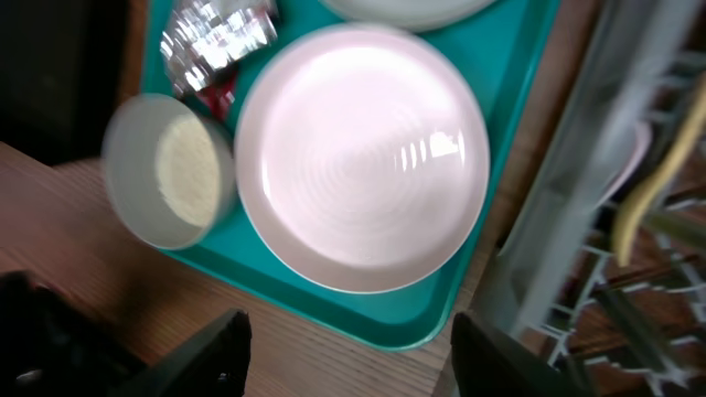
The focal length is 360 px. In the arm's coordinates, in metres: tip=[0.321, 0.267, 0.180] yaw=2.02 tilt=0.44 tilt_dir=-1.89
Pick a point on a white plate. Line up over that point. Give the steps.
White plate: pixel (361, 143)
Going straight down, the gripper lands at: (427, 218)
Gap right in the picture ≈ -0.050 m
Gap up in the picture ≈ 0.052 m
Picture right, in the arm's axes = (cos(yaw), sin(yaw)) = (cos(2.02), sin(2.02)) = (-0.434, 0.901)
Picture up, in the arm's axes = (-sin(yaw), cos(yaw)) = (-0.901, -0.434)
Move = gap right × picture right + gap up × picture up = -0.050 × (-0.434, 0.901) + 0.052 × (-0.901, -0.434) = (-0.025, -0.068) m
Target = tip + move = (0.321, 0.267) + (-0.025, -0.068) = (0.296, 0.199) m
Length of the move = √((-0.025)² + (-0.068)²) = 0.072 m
Already lined up (within 0.02 m)? 0.072 ≥ 0.02, so no
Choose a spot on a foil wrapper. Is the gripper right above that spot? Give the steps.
Foil wrapper: pixel (218, 29)
Going straight down, the gripper lands at: (427, 218)
Gap right in the picture ≈ -0.151 m
Gap up in the picture ≈ 0.135 m
Picture right, in the arm's axes = (cos(yaw), sin(yaw)) = (cos(2.02), sin(2.02)) = (-0.434, 0.901)
Picture up, in the arm's axes = (-sin(yaw), cos(yaw)) = (-0.901, -0.434)
Move = gap right × picture right + gap up × picture up = -0.151 × (-0.434, 0.901) + 0.135 × (-0.901, -0.434) = (-0.056, -0.195) m
Target = tip + move = (0.321, 0.267) + (-0.056, -0.195) = (0.265, 0.072) m
Length of the move = √((-0.056)² + (-0.195)²) = 0.203 m
Lined up (within 0.02 m)? 0.203 ≥ 0.02, so no
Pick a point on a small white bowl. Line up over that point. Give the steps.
Small white bowl: pixel (143, 117)
Going straight down, the gripper lands at: (427, 218)
Gap right in the picture ≈ -0.233 m
Gap up in the picture ≈ 0.074 m
Picture right, in the arm's axes = (cos(yaw), sin(yaw)) = (cos(2.02), sin(2.02)) = (-0.434, 0.901)
Picture up, in the arm's axes = (-sin(yaw), cos(yaw)) = (-0.901, -0.434)
Move = gap right × picture right + gap up × picture up = -0.233 × (-0.434, 0.901) + 0.074 × (-0.901, -0.434) = (0.034, -0.242) m
Target = tip + move = (0.321, 0.267) + (0.034, -0.242) = (0.355, 0.025) m
Length of the move = √(0.034² + (-0.242)²) = 0.244 m
Already lined up (within 0.02 m)? 0.244 ≥ 0.02, so no
